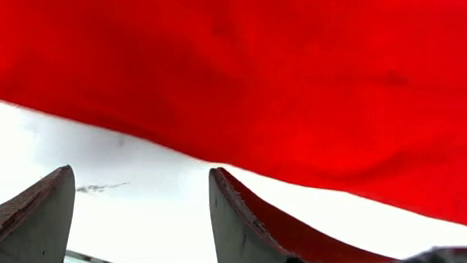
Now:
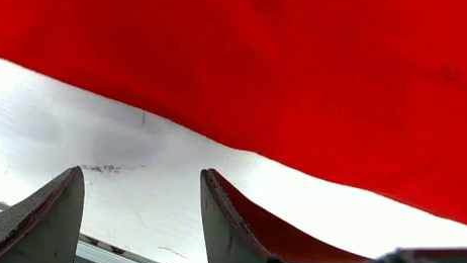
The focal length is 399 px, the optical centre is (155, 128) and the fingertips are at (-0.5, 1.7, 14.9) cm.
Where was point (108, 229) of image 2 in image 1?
[99, 245]
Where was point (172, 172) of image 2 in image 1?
[153, 188]
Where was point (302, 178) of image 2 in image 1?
[276, 184]
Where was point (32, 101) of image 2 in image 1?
[17, 135]
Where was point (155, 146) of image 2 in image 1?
[134, 164]
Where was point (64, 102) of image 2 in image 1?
[46, 133]
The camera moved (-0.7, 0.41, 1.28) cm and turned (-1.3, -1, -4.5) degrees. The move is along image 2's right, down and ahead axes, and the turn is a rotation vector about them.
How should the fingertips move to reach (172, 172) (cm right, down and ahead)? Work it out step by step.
In image 1: (153, 188)
Lens distortion: small
Corrected for the turn = (153, 188) rotated by (1.3, 1, 4.5) degrees = (156, 179)
Parallax in x = 156 - 172 = -16 px
Pixels from centre = 156 - 155 = 1 px
Depth = (focal length * move right - pixels from centre * move ahead) / parallax = (399 * (-0.7) - 1 * 1.28) / (-16) = (-279.3 - 1.28) / (-16) = -280.58 / (-16) = 17.5 cm
Right of the camera = (x - centre x) * depth / focal length = (172 - 155) * 17.5 / 399 = 0.7 cm
Down from the camera = (y - centre y) * depth / focal length = (172 - 128) * 17.5 / 399 = 1.9 cm
Offset = (right, down, depth) - fingertips = (0.7, 1.9, 17.5) - (-0.5, 1.7, 14.9) = (1.2, 0.2, 2.6) cm
Would closing now pinch that exact spot? no
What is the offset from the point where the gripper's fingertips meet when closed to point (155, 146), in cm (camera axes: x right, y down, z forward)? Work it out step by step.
In image 1: (134, 164)
Lens distortion: small
Corrected for the turn = (134, 164) rotated by (1.3, 1, 4.5) degrees = (139, 153)
Parallax in x = 139 - 155 = -16 px
Pixels from centre = 139 - 155 = -16 px
Depth = (focal length * move right - pixels from centre * move ahead) / parallax = (399 * (-0.7) - (-16) * 1.28) / (-16) = (-279.3 - (-20.48)) / (-16) = -258.82 / (-16) = 16.2 cm
Right of the camera = (x - centre x) * depth / focal length = (155 - 155) * 16.2 / 399 = 0.0 cm
Down from the camera = (y - centre y) * depth / focal length = (146 - 128) * 16.2 / 399 = 0.7 cm
Offset = (right, down, depth) - fingertips = (0.0, 0.7, 16.2) - (-0.5, 1.7, 14.9) = (0.5, -1.0, 1.3) cm
Would closing now pinch that exact spot? maybe
